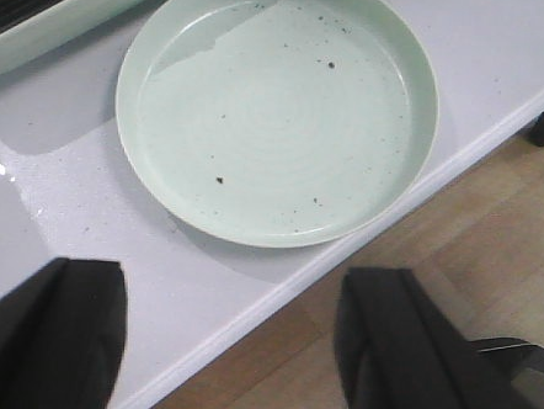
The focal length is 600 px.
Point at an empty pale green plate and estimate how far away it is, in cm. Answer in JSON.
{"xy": [278, 107], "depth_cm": 36.3}
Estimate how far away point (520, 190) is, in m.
1.119
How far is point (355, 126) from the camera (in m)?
0.356
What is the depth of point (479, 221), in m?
1.098
